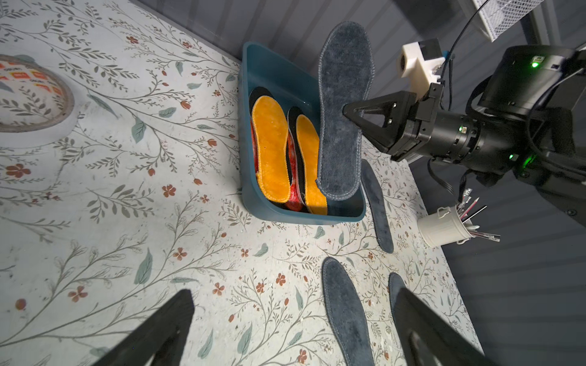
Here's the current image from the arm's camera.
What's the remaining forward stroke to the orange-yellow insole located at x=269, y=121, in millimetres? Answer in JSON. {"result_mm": 330}
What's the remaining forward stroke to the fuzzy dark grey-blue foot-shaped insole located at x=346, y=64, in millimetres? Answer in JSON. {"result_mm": 273}
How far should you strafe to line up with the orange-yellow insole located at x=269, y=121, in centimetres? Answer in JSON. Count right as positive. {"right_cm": -4.3}
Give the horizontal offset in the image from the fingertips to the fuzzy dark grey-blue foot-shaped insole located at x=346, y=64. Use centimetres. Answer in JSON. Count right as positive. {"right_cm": 7.8}
